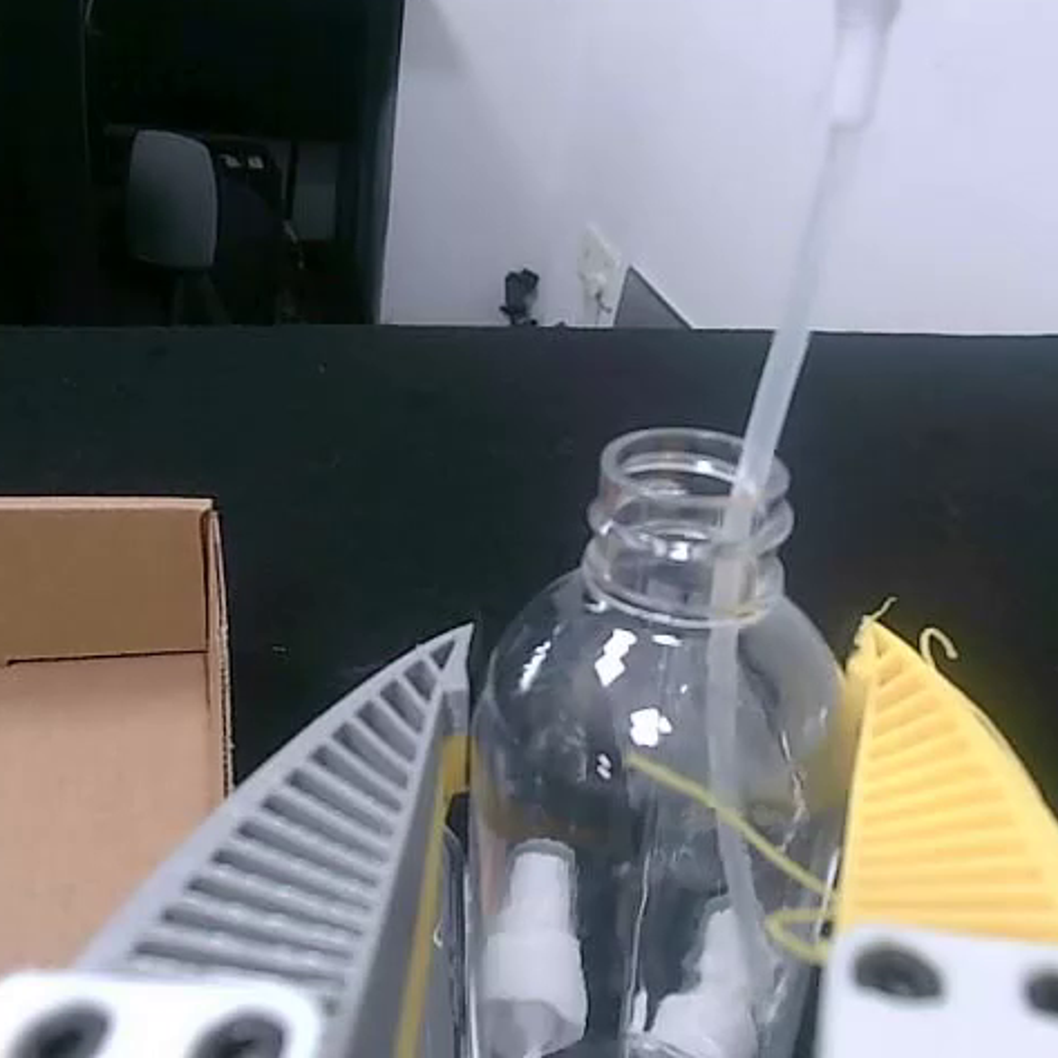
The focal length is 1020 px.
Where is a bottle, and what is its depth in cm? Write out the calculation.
Position in the image: (616, 951)
Opposite edges: (473, 743), (824, 743)
Size in the image = 824 - 473 = 351 px
Physical size ≈ 3.9 cm
Distance = focal length · physical size / size in the image = 1020 · 3.9 / 351 = 11.3 cm
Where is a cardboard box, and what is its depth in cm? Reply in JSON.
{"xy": [79, 609], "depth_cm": 29.0}
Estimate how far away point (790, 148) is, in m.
1.123
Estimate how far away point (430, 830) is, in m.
0.102
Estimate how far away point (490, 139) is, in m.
1.603
